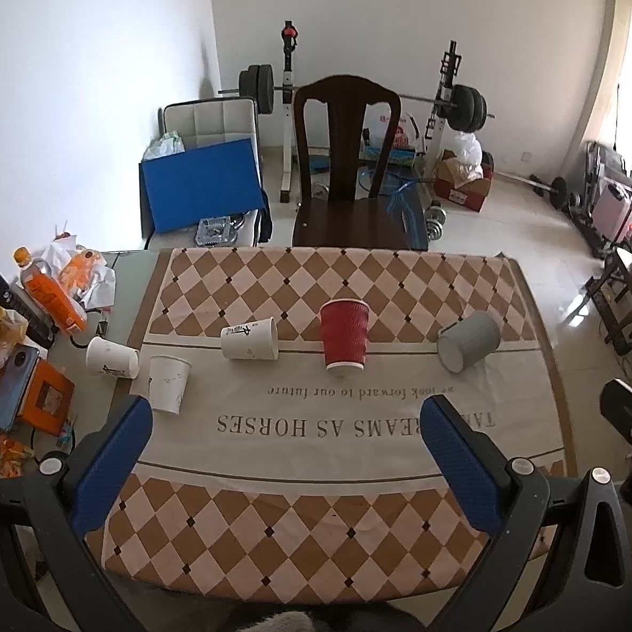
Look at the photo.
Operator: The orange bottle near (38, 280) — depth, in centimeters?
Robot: 46.9 centimeters.
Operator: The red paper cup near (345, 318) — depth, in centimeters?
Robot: 53.3 centimeters.
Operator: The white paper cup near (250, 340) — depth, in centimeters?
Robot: 53.2 centimeters.
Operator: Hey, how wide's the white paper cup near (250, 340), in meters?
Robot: I'd say 0.061 meters.
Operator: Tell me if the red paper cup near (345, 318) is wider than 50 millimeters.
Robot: yes
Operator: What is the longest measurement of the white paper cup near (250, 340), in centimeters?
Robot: Maybe 9.8 centimeters.
